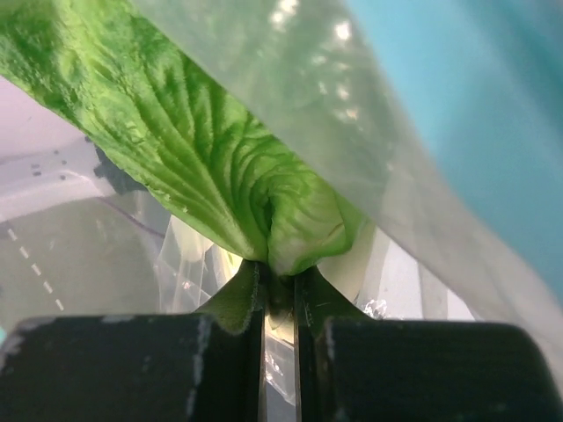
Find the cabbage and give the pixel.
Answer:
(264, 211)

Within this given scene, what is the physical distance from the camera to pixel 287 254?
116mm

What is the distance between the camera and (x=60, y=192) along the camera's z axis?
407mm

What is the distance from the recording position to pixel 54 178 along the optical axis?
40.6 cm

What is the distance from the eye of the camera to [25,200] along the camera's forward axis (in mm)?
394

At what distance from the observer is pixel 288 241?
0.12m
